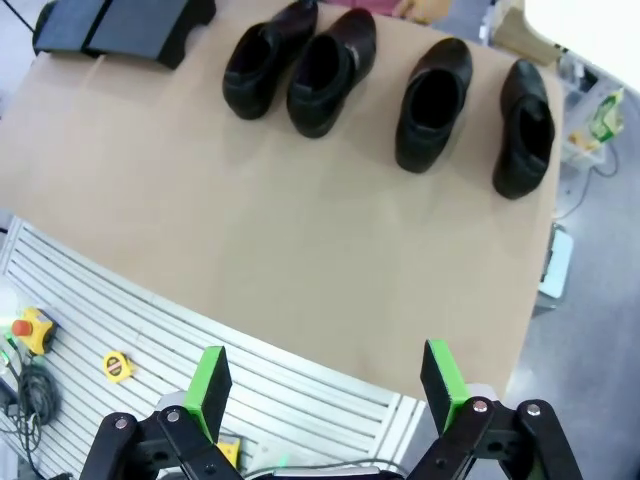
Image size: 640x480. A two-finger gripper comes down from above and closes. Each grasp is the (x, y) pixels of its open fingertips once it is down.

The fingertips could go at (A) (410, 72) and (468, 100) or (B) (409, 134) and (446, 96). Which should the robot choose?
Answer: A

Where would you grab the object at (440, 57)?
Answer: [[406, 78], [469, 95]]

